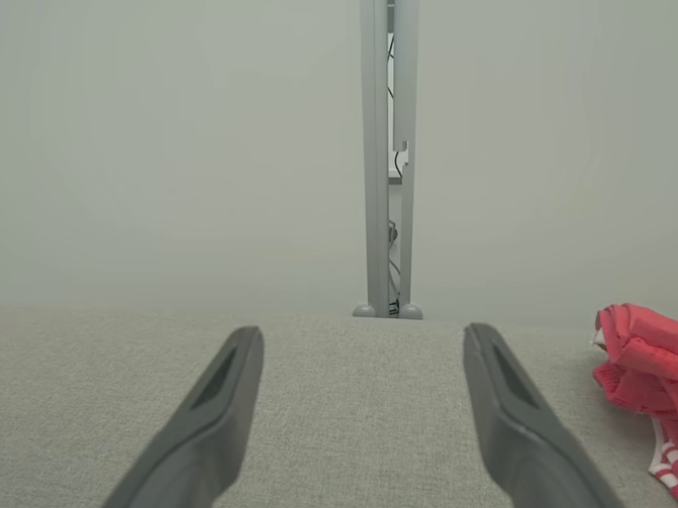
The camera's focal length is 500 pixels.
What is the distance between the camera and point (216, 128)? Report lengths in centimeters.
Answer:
It's roughly 78.4 centimeters from the lens.
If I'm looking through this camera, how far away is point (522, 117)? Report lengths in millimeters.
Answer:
Roughly 691 millimeters from the viewpoint.
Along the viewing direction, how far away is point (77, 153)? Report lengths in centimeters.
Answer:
The depth is 83.8 centimeters.
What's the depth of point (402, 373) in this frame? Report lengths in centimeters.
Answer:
Estimated at 38.6 centimeters.
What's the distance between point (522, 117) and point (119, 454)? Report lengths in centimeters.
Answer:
That's roughly 63.0 centimeters.
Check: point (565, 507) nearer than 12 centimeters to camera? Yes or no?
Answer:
Yes.
